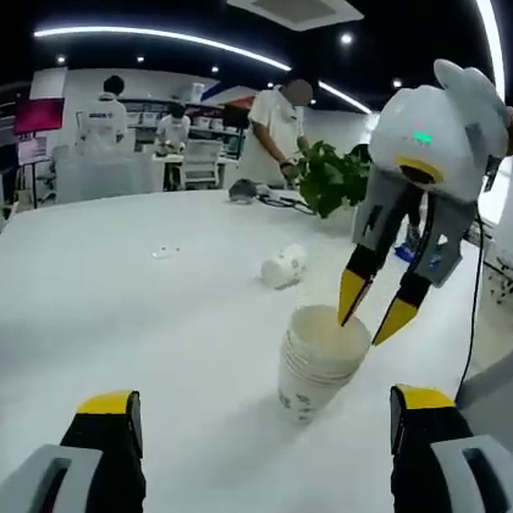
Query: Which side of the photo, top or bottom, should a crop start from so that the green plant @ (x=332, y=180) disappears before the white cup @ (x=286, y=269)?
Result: top
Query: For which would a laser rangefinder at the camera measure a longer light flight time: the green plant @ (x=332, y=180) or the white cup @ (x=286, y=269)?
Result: the green plant
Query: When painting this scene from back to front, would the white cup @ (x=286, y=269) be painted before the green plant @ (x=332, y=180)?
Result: no
